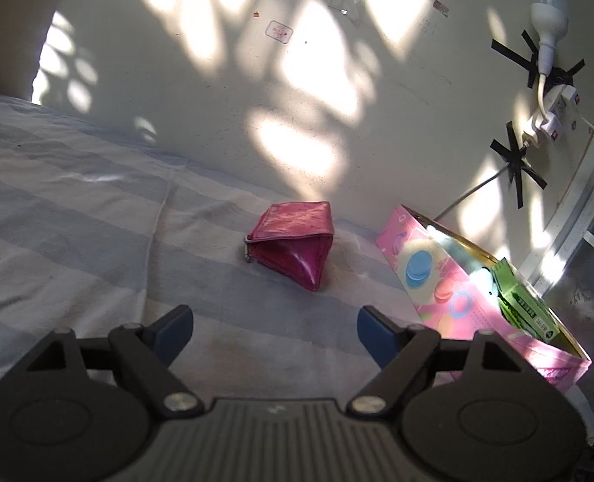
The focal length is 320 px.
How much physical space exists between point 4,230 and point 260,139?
0.35 m

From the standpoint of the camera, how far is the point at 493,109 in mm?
453

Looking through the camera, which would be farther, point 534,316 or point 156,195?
point 534,316

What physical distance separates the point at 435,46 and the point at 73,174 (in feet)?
1.66

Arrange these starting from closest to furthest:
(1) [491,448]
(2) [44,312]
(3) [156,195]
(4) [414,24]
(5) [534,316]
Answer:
(1) [491,448] < (2) [44,312] < (3) [156,195] < (5) [534,316] < (4) [414,24]

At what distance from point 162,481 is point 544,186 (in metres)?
0.80

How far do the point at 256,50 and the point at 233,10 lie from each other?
0.215 ft

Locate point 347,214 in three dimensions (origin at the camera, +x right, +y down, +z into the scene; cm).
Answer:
(8.3, -4.3, 51.8)

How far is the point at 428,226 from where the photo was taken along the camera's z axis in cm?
44.4

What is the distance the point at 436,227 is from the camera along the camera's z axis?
1.647 feet

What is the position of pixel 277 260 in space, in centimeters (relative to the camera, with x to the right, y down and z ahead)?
(-1.6, 1.6, 26.5)

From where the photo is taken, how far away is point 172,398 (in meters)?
0.06

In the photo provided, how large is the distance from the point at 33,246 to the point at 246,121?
0.33 metres

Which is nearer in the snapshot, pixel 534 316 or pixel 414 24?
pixel 534 316

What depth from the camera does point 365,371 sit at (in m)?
0.21

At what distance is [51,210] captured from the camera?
18.5 centimetres

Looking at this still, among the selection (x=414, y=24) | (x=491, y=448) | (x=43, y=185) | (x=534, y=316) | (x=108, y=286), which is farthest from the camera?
(x=414, y=24)

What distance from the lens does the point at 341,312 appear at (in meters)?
0.26

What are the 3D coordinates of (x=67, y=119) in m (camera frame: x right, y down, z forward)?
(-0.315, -0.170, 0.337)

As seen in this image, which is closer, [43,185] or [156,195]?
[43,185]

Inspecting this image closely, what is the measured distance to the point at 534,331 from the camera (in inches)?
12.82

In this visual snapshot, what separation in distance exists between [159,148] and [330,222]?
0.27m

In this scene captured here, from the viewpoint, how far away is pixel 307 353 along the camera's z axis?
0.658 feet
